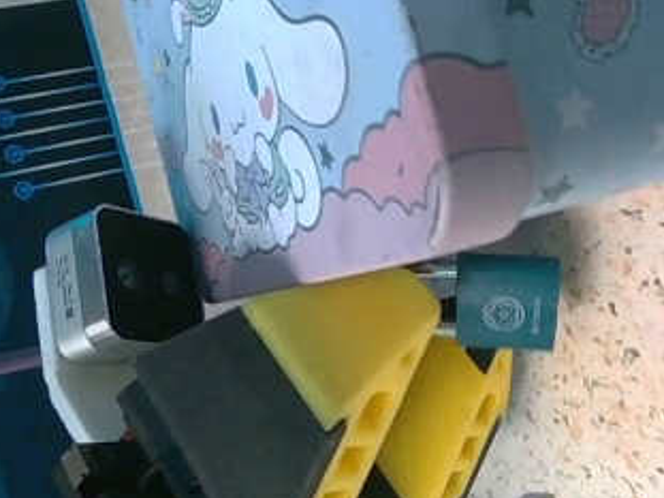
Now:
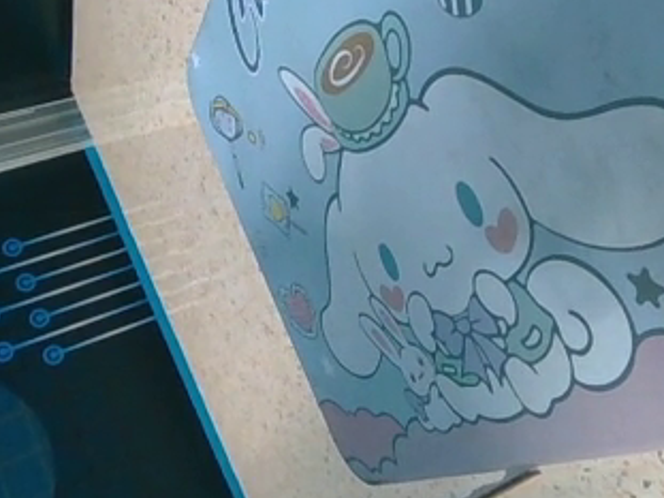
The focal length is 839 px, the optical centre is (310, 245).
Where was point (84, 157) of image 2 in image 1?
[74, 6]
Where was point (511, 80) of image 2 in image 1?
out of view
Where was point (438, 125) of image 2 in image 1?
[236, 13]
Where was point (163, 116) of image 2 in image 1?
out of view
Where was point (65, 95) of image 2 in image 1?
out of view
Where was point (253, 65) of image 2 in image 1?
out of view
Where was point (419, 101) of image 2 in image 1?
out of view
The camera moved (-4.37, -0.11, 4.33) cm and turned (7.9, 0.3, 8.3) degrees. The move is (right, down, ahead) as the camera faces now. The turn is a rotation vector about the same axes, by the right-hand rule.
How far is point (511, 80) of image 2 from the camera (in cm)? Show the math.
Match in image 1: out of view, so can't triangulate
Estimated depth ≈ 12.2 cm
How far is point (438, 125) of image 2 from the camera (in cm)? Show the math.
Match in image 1: (236, 13)
Lens distortion: small
With the camera's turn undone = (236, 13) rotated by (-7.9, -0.3, -8.3) degrees = (210, 146)
Parallax in x = 210 - 438 = -228 px
Pixels from centre = 210 - 310 = -100 px
Depth = (focal length * move right - pixels from centre * move ahead) / parallax = (839 * (-4.37) - (-100) * 4.33) / (-228) = (-3666.43 - (-433)) / (-228) = -3233.43 / (-228) = 14.2 cm
